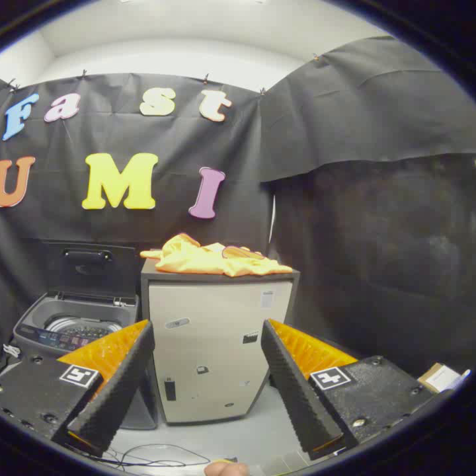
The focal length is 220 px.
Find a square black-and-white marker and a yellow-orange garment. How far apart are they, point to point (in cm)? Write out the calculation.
Square black-and-white marker: at (329, 377), depth ~ 6.8 cm
Yellow-orange garment: at (185, 256), depth ~ 46.3 cm
Gap in the image plane ~ 11.9 cm
Depth gap = 46.3 - 6.8 = 39.5 cm
Total distance = sqrt(gap in the image plane**2 + depth gap**2) = sqrt(11.9**2 + 39.5**2) = 41.3 cm
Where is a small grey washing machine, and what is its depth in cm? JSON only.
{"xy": [88, 306], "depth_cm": 65.5}
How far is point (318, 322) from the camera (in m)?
0.807
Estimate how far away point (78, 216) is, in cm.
89.8
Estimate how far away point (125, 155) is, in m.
0.898
